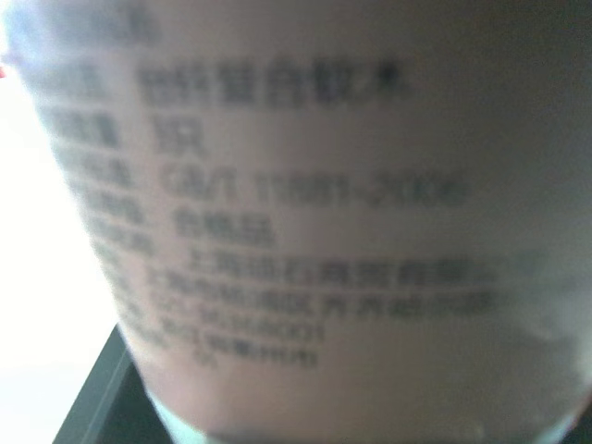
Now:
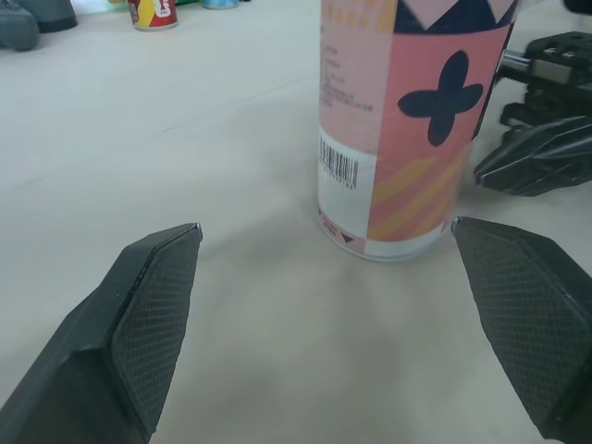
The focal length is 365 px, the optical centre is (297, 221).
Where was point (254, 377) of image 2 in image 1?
out of view
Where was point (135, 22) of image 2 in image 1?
out of view
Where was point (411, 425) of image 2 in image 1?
out of view
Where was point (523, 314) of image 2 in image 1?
on the gripper
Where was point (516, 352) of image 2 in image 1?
on the gripper
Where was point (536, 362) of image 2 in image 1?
on the gripper
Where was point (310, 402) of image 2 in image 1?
out of view
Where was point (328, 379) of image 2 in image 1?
out of view
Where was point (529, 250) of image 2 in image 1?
on the gripper
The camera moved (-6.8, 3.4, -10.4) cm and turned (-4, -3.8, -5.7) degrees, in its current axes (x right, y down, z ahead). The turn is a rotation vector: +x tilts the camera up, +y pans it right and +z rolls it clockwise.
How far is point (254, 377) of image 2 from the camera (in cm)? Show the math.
Same point in image 1: out of view, so can't triangulate
Depth ≈ 12.3 cm
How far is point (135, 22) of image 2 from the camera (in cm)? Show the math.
Same point in image 1: out of view, so can't triangulate
Depth ≈ 45.6 cm
